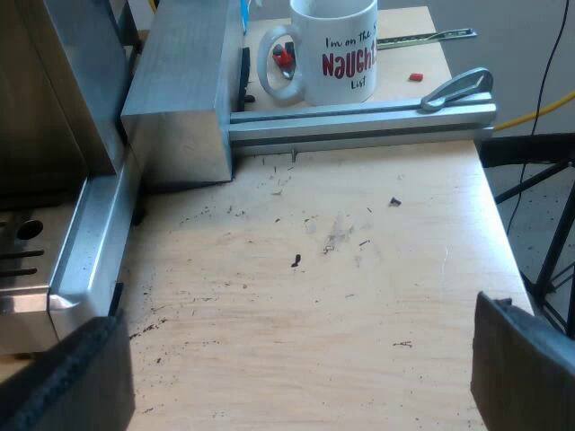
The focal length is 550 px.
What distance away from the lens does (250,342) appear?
38.1cm

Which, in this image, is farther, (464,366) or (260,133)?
(260,133)

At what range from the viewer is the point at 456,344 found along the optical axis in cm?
36.5

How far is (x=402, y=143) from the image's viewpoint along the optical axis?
0.511 metres

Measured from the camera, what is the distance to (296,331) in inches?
15.09

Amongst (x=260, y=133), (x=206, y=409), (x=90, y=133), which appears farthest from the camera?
(x=260, y=133)

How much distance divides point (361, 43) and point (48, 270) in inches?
13.20

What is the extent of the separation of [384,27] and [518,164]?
1080mm

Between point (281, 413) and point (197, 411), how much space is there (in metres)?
0.054

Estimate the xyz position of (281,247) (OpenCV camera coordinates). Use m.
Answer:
(-0.011, 0.018, 0.438)

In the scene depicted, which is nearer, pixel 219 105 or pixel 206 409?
pixel 206 409

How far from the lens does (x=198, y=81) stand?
0.467 meters

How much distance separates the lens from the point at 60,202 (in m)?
0.411

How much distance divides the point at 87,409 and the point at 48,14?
33.7cm

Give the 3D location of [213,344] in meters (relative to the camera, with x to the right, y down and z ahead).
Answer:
(-0.057, 0.083, 0.383)

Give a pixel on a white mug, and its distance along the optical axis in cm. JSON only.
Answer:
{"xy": [337, 45], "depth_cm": 50.7}

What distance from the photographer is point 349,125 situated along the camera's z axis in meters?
0.495

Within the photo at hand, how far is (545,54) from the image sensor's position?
1.307m
